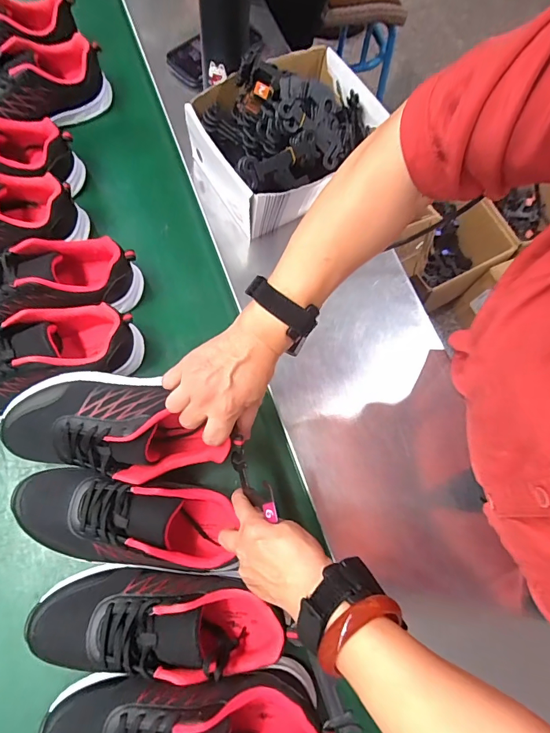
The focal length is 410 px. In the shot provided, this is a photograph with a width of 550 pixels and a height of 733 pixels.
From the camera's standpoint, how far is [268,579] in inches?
13.50

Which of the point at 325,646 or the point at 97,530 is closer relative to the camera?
the point at 325,646

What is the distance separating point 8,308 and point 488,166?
50.2cm

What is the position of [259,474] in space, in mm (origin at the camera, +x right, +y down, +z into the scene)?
(-22, 140, 518)

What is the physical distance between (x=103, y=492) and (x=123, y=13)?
86.5cm

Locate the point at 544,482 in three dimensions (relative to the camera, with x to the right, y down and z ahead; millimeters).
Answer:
(157, 70, 251)

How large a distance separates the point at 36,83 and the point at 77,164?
112mm

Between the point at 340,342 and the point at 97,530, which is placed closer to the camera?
the point at 97,530

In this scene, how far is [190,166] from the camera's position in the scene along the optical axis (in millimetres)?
643

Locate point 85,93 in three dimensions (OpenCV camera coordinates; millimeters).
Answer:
(-324, -459, 697)

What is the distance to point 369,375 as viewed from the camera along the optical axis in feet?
1.794

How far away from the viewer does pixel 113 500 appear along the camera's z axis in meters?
0.413

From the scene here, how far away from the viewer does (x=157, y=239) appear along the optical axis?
24.23 inches

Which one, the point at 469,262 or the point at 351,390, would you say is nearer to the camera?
the point at 351,390

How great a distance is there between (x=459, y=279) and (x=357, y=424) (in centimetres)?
85.3

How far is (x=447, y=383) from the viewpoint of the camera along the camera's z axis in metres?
0.554

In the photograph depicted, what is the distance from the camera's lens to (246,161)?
513 millimetres

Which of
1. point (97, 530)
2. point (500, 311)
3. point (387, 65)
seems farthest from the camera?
point (387, 65)

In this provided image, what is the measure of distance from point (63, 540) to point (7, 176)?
46.8 cm

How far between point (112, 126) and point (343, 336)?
525 mm

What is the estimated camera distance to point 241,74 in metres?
0.544

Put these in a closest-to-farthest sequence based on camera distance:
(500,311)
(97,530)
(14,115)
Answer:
(500,311)
(97,530)
(14,115)

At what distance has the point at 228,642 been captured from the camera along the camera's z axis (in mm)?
408
